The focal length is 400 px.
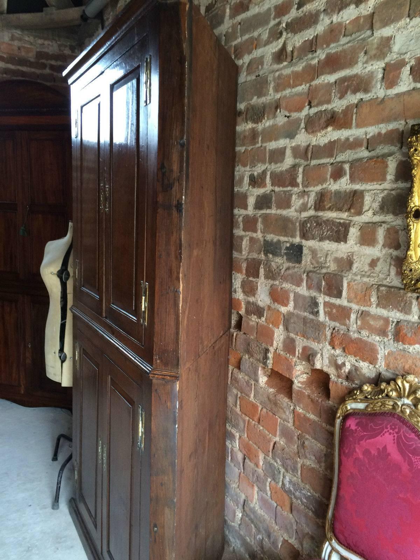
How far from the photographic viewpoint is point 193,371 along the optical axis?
139cm

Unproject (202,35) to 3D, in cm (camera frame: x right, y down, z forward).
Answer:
(-2, -78, 127)

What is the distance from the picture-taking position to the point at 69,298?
227 cm

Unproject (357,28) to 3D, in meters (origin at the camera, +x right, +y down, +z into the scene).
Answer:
(0.43, -0.72, 1.15)

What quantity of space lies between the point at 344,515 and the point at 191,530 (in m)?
0.60

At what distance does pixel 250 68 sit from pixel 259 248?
70 centimetres

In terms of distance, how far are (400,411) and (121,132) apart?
1293mm

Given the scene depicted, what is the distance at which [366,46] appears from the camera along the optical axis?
1134mm

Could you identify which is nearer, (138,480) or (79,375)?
(138,480)

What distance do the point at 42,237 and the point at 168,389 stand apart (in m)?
2.35

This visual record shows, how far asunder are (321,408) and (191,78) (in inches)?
45.2

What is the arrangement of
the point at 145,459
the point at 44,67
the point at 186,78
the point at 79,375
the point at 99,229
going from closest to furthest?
the point at 186,78 → the point at 145,459 → the point at 99,229 → the point at 79,375 → the point at 44,67

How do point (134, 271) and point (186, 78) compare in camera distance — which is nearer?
point (186, 78)

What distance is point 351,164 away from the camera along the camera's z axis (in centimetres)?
120

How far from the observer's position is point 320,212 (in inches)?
51.6

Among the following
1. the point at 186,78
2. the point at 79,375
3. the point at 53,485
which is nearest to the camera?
the point at 186,78

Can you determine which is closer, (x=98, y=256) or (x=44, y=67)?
(x=98, y=256)

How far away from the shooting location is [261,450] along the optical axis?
163 centimetres

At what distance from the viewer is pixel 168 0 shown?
116 cm

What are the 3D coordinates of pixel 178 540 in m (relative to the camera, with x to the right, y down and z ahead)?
(-0.11, 0.90, 1.38)

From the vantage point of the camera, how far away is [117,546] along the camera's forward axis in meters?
1.65

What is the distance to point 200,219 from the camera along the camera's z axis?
1357 mm

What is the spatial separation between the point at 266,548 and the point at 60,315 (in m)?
1.57
